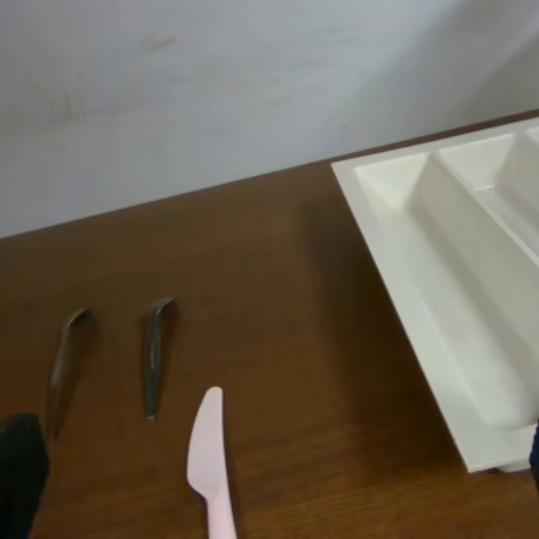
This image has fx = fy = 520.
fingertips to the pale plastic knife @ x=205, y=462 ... 218 mm
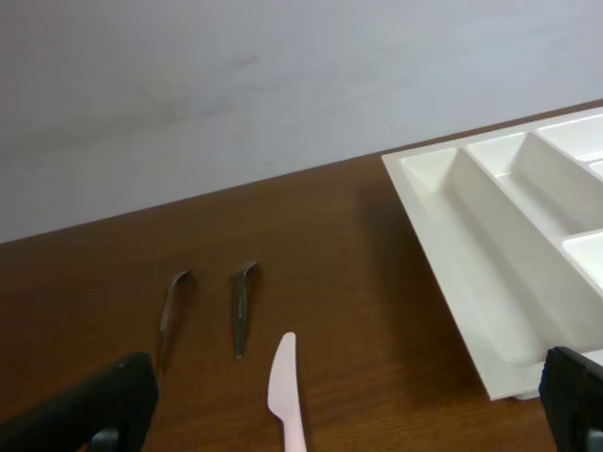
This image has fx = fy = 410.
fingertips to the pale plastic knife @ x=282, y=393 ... 219 mm
